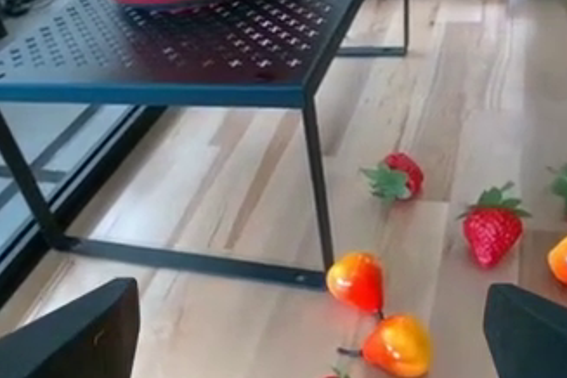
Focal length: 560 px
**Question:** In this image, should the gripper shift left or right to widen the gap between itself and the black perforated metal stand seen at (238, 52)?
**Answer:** right

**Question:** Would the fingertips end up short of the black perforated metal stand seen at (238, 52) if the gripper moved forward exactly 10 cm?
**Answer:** yes

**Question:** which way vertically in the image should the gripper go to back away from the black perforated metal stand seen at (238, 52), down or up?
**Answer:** down

